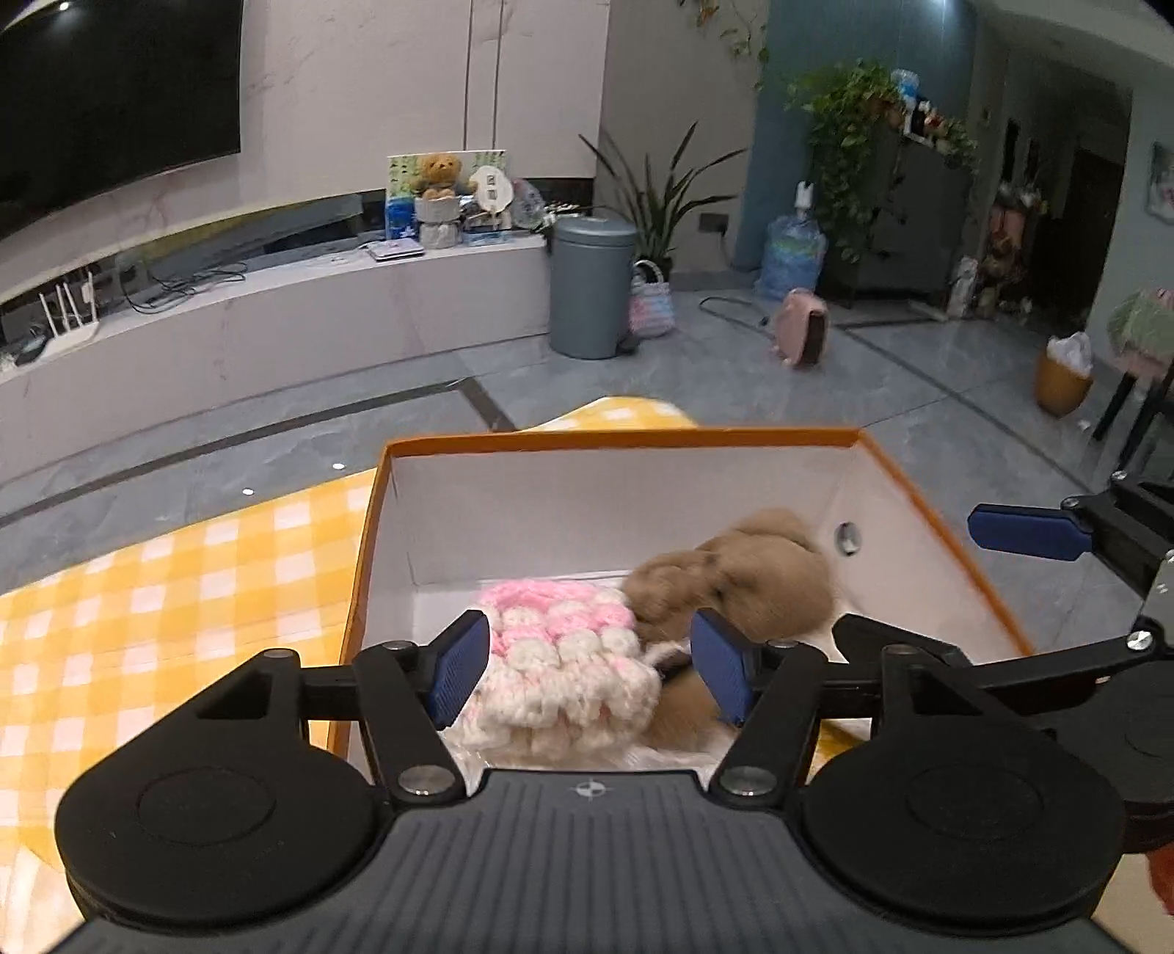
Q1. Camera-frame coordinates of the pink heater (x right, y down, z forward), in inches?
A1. (27.1, -19.6, 63.3)

